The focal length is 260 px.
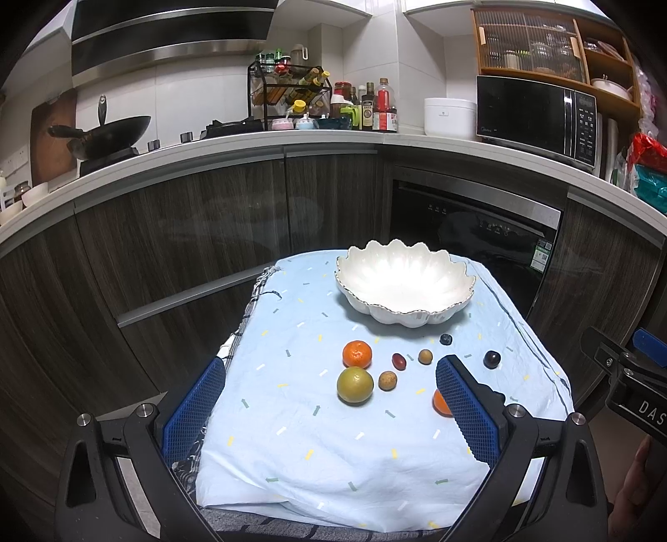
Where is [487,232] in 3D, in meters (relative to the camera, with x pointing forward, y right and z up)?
(0.621, 0.455, 0.151)

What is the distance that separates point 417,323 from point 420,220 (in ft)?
1.747

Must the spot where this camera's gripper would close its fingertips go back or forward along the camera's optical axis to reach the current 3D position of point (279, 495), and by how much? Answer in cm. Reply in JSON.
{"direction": "forward", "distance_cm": 5.9}

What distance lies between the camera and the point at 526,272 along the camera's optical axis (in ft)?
1.792

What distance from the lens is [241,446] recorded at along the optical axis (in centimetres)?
25.2

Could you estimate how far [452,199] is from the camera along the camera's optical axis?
68.4 centimetres

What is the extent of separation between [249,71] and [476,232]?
3.786 ft

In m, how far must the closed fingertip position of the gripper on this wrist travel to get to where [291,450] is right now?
0.205

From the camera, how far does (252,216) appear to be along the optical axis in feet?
2.194

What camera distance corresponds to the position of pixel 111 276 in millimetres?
487

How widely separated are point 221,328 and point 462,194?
84.2 cm

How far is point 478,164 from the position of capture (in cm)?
56.2

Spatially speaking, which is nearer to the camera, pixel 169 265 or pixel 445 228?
pixel 169 265

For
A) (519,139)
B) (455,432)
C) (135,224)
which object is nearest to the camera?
(455,432)

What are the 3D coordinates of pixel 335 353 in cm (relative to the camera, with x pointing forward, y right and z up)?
(39.7, 1.2, -10.9)

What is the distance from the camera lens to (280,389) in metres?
0.333

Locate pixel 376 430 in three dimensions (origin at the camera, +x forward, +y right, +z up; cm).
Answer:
(27.6, 5.9, -17.9)

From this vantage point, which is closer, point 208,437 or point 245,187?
point 208,437

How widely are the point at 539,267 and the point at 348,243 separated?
2.114ft

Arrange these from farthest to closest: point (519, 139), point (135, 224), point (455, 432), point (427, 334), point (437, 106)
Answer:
point (437, 106), point (519, 139), point (135, 224), point (427, 334), point (455, 432)

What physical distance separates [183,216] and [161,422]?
2.042ft

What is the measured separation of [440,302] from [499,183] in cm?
38.4

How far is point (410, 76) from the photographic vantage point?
2.578 feet

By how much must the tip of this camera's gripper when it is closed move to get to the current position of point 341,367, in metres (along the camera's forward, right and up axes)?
(0.241, 0.020, -0.090)

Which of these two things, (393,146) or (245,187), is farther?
(393,146)

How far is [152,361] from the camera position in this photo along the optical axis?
0.643m

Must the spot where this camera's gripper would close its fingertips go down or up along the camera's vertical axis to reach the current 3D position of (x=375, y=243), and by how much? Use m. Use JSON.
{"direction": "up", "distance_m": 0.133}
